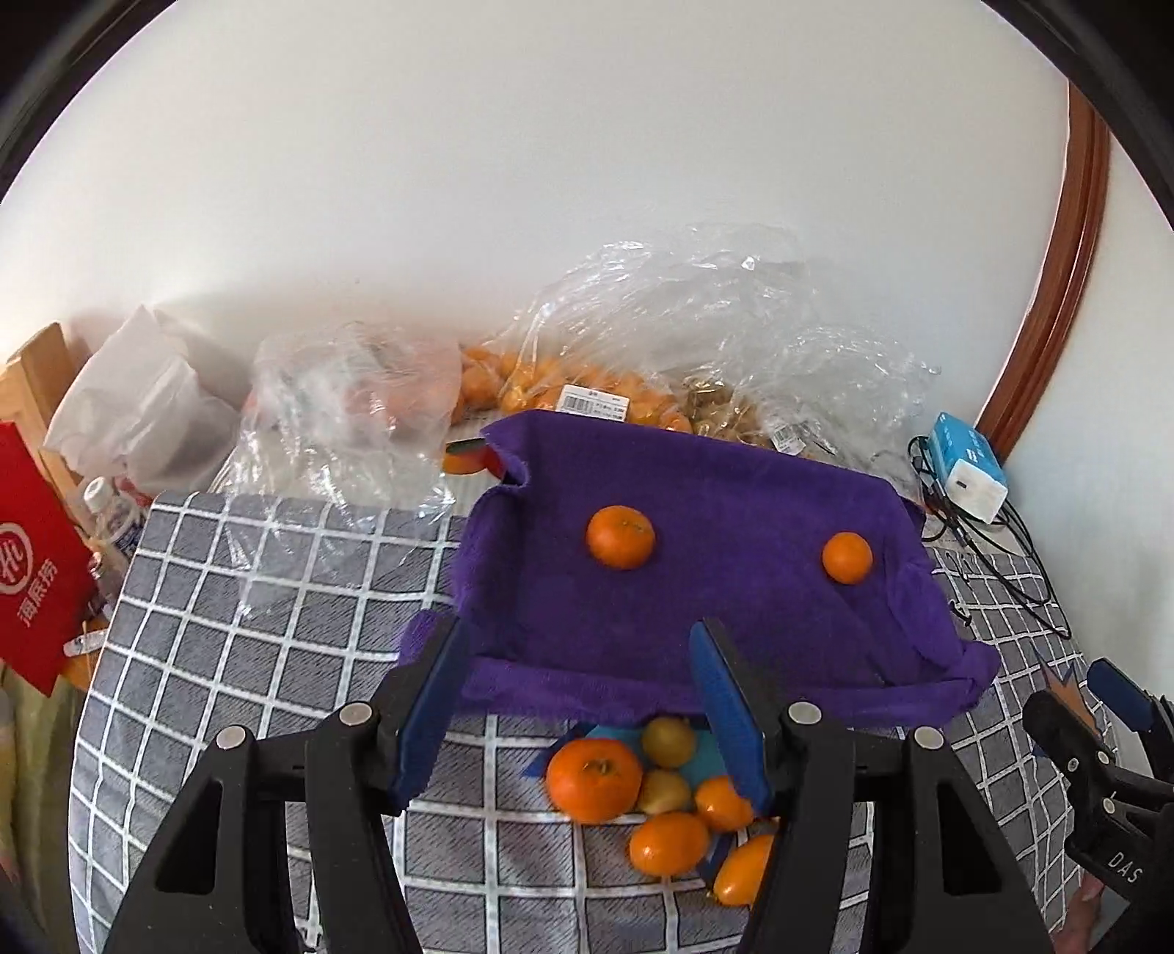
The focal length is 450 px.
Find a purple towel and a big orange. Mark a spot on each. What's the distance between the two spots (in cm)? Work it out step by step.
Purple towel: pixel (577, 637), depth ≈ 24.3 cm
Big orange: pixel (621, 538), depth ≈ 26.5 cm
Gap across the image ≈ 6.0 cm
Depth gap = 26.5 - 24.3 = 2.2 cm
Total distance = √(gap across the image² + depth gap²) = √(6.0² + 2.2²) = 6.4 cm
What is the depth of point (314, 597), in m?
0.237
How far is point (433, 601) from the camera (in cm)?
24.4
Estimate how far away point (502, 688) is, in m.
0.191
